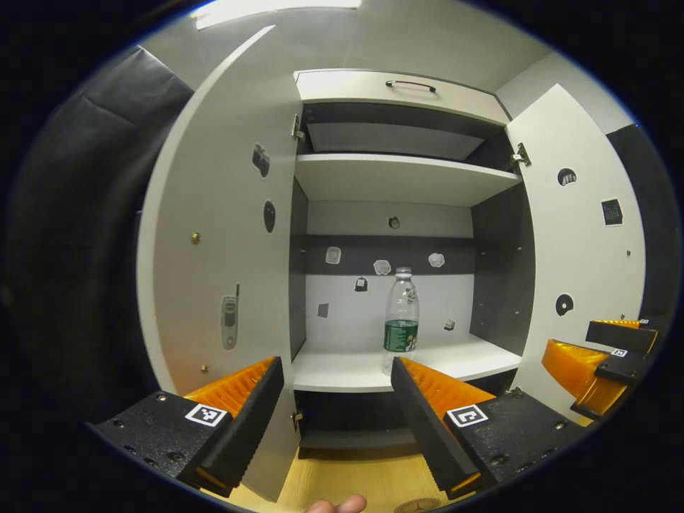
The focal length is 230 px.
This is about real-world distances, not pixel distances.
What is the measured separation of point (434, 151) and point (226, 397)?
747mm

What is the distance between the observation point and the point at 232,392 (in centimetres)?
9.2

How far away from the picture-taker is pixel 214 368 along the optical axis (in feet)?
0.391

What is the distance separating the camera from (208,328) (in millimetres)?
123

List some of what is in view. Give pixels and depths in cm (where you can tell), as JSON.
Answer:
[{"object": "cabinet", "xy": [397, 85]}, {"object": "back panel", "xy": [346, 313], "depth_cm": 58.7}]

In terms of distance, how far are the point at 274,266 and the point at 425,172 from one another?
353 mm

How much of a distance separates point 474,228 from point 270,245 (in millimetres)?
595

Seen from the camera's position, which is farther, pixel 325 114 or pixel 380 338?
pixel 380 338

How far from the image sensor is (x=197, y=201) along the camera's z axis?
0.114 m

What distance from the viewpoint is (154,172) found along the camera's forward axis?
0.270 ft

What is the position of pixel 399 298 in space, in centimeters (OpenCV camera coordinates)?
(10.0, 8.2, 38.1)

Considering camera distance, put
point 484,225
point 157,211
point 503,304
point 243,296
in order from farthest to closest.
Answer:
point 484,225 > point 503,304 > point 243,296 > point 157,211

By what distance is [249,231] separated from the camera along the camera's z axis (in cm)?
19.4

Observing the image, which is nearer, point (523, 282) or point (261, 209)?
point (261, 209)

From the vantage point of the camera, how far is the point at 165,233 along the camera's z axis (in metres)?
0.089

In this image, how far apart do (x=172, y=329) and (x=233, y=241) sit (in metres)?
0.096

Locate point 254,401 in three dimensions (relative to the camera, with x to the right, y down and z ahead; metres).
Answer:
(-0.045, 0.085, 0.089)

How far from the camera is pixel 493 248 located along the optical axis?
500mm
